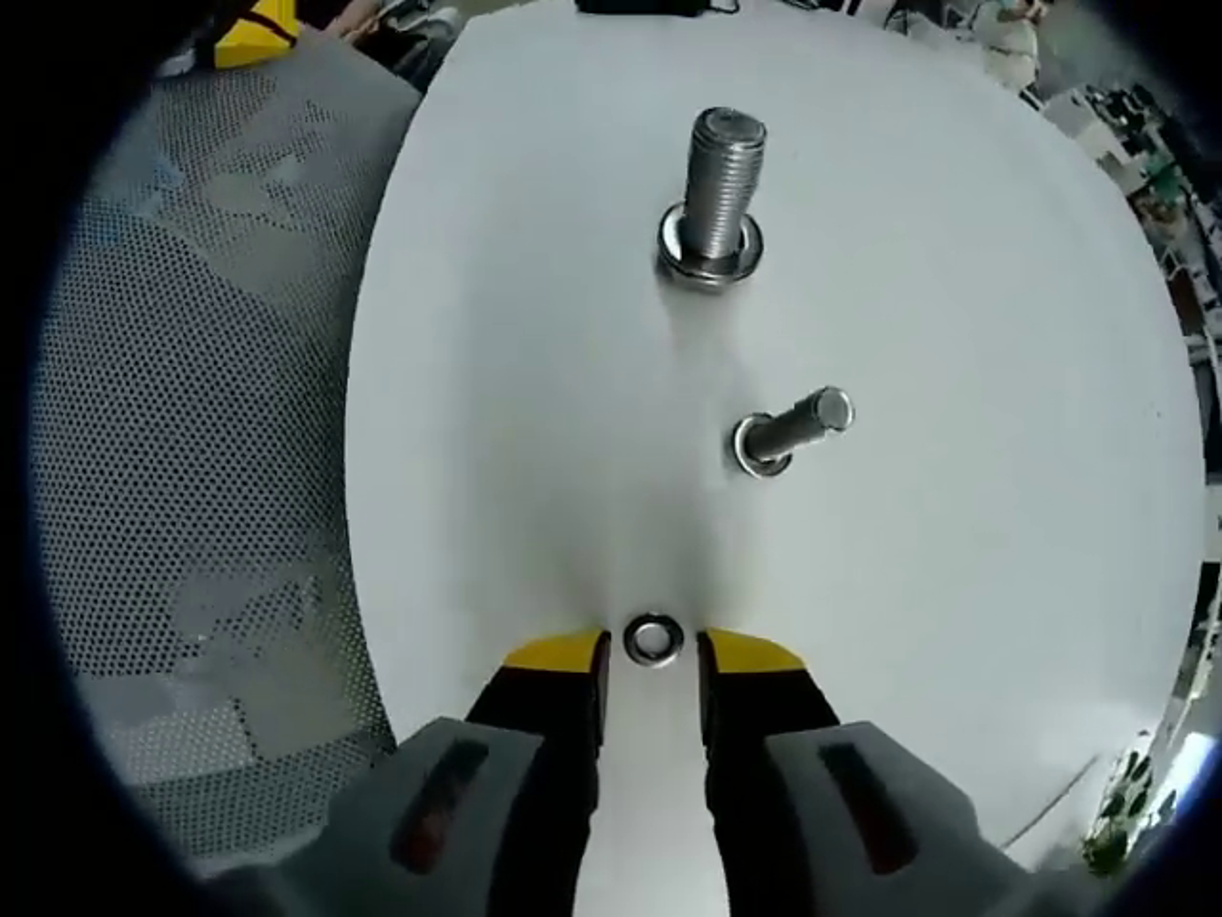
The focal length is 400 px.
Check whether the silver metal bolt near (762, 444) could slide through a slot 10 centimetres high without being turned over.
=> Yes.
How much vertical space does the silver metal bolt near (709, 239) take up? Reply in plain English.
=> It's 6.8 centimetres tall.
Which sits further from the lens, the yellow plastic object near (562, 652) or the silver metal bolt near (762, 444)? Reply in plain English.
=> The silver metal bolt is more distant.
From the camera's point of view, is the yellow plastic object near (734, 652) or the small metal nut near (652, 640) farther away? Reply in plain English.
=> the small metal nut
